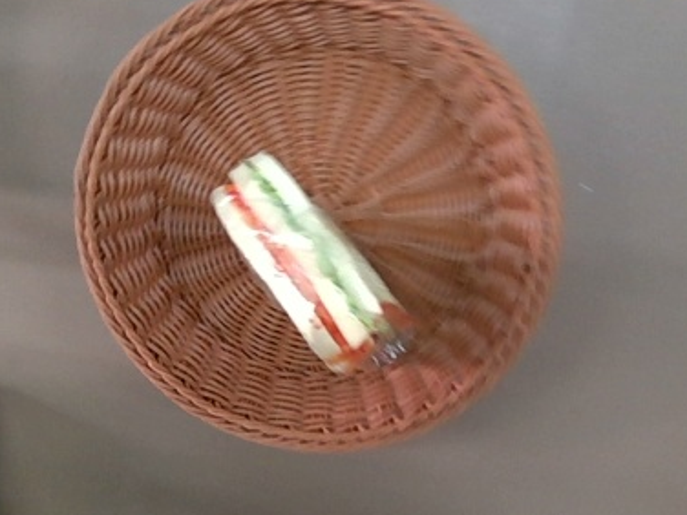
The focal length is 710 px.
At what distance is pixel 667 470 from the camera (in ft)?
1.670

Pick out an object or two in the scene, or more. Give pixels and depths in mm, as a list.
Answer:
- sandwich (307, 267): 396 mm
- basket (170, 137): 466 mm

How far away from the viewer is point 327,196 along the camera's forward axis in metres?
0.465

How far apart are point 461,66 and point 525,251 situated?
0.117 metres

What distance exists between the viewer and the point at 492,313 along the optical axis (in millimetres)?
450

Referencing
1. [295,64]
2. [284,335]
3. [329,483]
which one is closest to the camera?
[295,64]

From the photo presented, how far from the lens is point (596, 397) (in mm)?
500

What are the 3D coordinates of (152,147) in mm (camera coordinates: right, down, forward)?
(-122, -71, 460)

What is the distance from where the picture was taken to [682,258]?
475mm

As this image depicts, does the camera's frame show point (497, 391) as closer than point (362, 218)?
No

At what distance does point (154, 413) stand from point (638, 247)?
1.197 ft

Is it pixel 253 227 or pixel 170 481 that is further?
pixel 170 481

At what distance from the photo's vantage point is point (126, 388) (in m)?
0.521

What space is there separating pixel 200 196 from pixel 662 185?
307 mm

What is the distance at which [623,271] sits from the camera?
1.573 feet

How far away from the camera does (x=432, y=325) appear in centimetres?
47.9

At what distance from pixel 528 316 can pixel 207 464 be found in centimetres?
26.6

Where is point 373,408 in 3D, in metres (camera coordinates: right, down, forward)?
(0.020, 0.101, 0.470)
